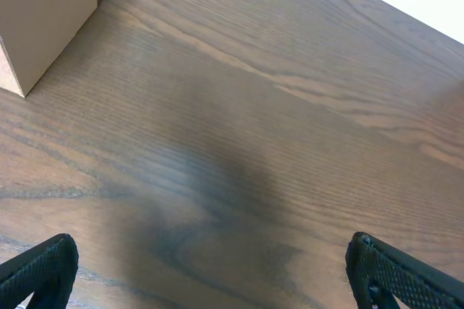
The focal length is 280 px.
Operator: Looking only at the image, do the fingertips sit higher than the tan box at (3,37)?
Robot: No.
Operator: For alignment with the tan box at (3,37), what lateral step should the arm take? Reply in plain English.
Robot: Just about 134 mm to the left.
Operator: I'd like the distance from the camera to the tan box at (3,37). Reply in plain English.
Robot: 179 mm or so.
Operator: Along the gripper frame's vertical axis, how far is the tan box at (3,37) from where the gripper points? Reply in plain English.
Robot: The tan box at (3,37) is 65 mm up.
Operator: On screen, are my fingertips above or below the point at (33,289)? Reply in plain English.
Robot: In the shot, the fingertips are above the point at (33,289).
